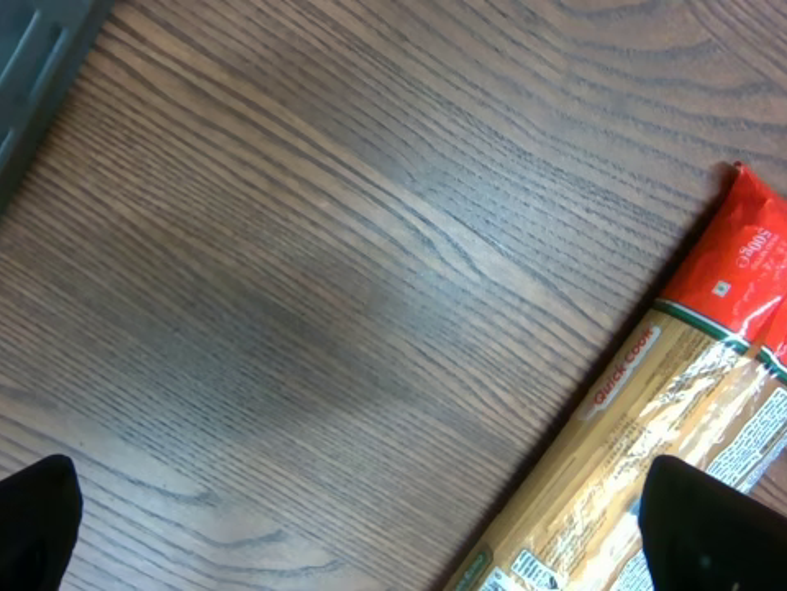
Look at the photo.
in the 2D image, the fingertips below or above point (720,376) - Below
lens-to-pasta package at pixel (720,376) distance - 22cm
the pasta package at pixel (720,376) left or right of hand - Right
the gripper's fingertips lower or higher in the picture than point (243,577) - Higher
